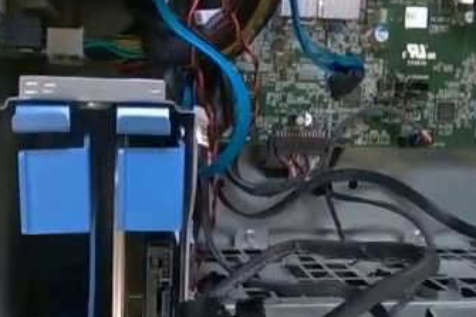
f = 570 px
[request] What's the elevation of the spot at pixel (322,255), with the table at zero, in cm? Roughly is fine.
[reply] Its height is 3 centimeters.
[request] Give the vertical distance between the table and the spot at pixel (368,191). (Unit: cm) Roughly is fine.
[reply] It's 0 centimeters up.
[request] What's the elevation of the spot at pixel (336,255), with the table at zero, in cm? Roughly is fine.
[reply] Its height is 3 centimeters.
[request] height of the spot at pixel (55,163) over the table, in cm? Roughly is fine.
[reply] It's 15 centimeters up.
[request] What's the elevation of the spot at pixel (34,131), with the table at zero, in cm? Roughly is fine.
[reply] It's 15 centimeters up.
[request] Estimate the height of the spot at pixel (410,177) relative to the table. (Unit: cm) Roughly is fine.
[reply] It's 0 centimeters up.
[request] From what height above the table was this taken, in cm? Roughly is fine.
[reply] It's 32 centimeters up.
